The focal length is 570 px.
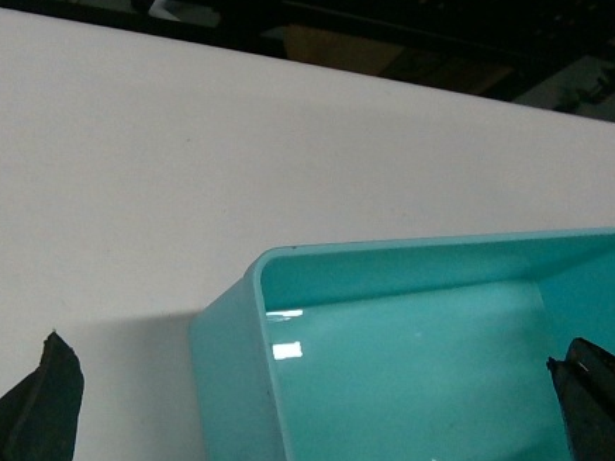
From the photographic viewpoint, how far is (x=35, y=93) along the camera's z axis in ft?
0.989

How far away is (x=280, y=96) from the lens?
390 millimetres

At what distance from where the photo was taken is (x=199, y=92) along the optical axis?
35.7cm

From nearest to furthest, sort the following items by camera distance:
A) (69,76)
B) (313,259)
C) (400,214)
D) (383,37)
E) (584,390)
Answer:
(584,390), (313,259), (69,76), (400,214), (383,37)

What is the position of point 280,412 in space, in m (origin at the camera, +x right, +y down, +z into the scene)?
(-0.010, 0.065, 0.199)

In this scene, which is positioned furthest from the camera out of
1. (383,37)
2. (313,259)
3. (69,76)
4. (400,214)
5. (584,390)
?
(383,37)

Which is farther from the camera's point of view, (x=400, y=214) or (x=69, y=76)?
(x=400, y=214)

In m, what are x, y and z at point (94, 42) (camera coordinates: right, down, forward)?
(-0.126, -0.111, 0.331)

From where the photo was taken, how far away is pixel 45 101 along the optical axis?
0.303m

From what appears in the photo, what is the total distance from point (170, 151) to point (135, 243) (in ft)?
0.208

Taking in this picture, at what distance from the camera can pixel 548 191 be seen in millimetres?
512

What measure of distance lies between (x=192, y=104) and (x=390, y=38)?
0.517 metres

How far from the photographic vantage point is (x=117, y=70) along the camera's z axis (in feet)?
1.089

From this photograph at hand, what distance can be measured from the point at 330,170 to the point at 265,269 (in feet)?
0.527

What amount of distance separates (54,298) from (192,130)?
131 mm

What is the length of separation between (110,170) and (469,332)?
10.30 inches

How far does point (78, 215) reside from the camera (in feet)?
0.956

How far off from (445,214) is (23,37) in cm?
30.4

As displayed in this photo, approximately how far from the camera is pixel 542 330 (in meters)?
0.441

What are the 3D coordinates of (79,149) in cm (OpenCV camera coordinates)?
(-12.4, -4.4, 30.4)

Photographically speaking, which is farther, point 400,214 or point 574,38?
point 574,38

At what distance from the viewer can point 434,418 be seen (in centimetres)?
36.2

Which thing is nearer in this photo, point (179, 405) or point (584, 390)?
point (584, 390)
